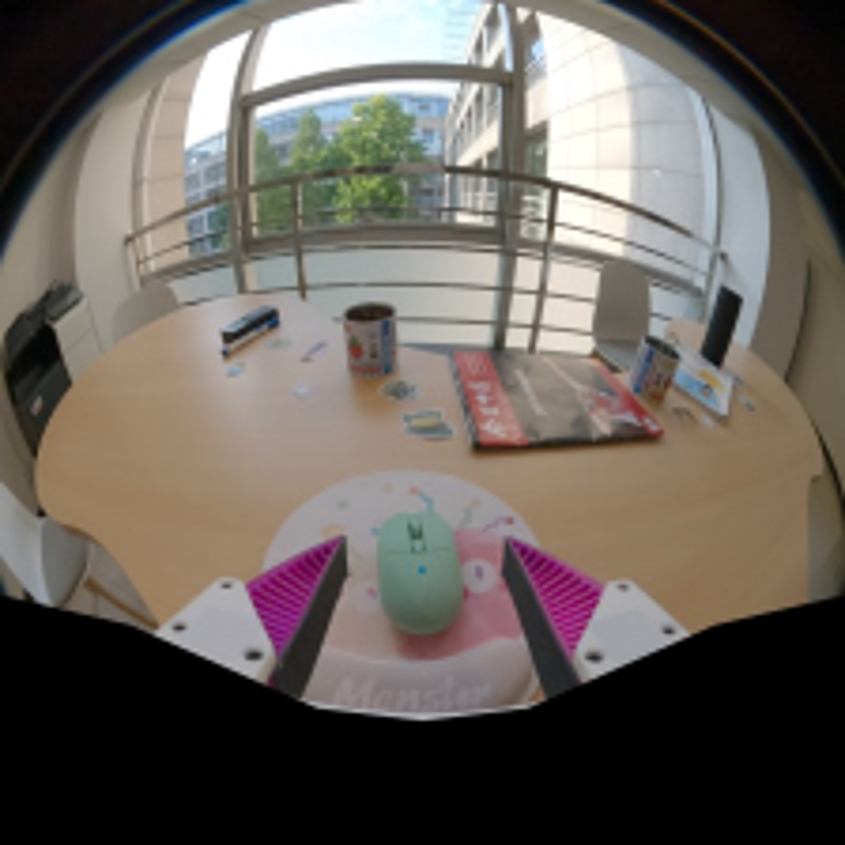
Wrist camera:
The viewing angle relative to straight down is 50 degrees.
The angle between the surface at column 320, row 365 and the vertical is 90 degrees.
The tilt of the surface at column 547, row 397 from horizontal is 3 degrees.
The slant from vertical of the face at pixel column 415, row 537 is 80 degrees.
